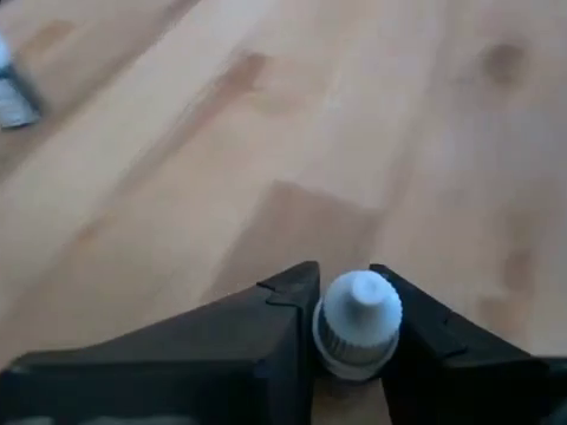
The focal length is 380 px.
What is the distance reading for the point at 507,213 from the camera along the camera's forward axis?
127 mm

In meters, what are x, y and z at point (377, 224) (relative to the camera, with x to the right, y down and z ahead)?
(0.032, 0.004, 0.128)

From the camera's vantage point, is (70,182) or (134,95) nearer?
(70,182)

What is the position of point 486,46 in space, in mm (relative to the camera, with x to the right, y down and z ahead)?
(100, -82, 181)

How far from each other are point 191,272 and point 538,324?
0.104 m

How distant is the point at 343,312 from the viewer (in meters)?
0.068

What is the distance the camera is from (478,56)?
0.177 meters

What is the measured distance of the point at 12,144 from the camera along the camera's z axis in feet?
0.518

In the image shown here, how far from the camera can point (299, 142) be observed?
15.1cm

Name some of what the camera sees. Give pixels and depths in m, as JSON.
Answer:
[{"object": "small white-capped bottle", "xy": [359, 319], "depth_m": 0.067}]

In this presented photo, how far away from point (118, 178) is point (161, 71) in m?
0.064

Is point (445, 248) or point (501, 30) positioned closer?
point (445, 248)

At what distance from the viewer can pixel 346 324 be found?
0.067 m

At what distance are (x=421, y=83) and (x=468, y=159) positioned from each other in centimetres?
4.7

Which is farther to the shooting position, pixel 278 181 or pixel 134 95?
pixel 134 95

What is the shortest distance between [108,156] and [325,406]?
0.390 ft

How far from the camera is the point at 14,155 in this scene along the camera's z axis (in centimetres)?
15.5

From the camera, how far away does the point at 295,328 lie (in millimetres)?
69
